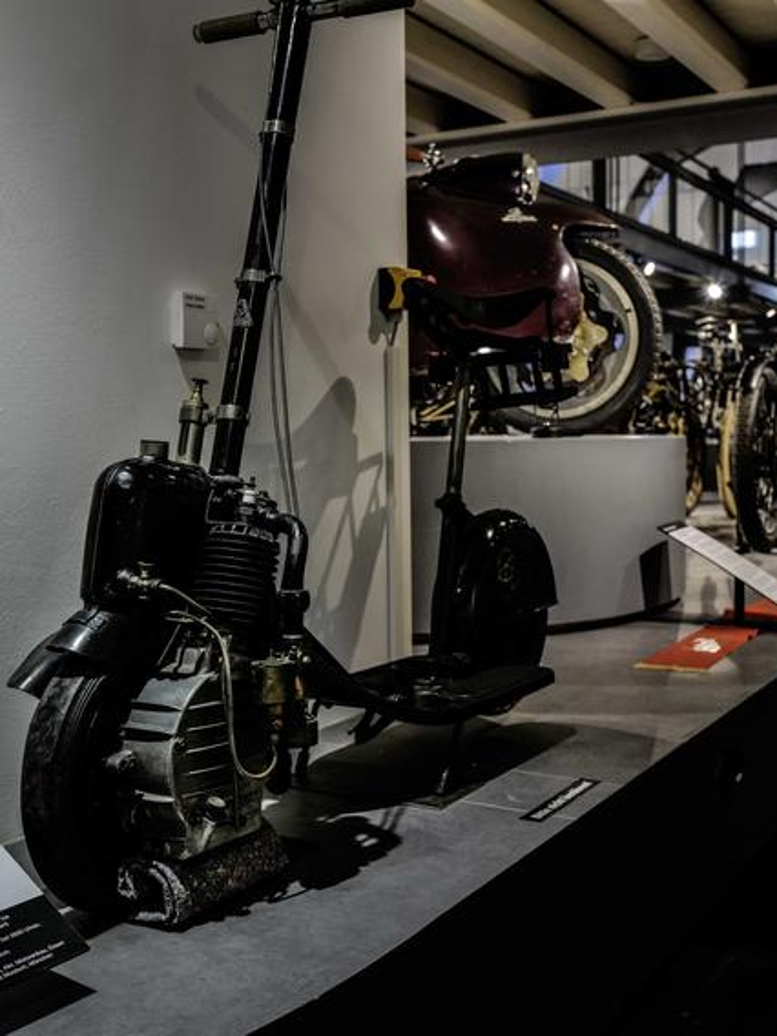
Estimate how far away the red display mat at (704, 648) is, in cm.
379.1
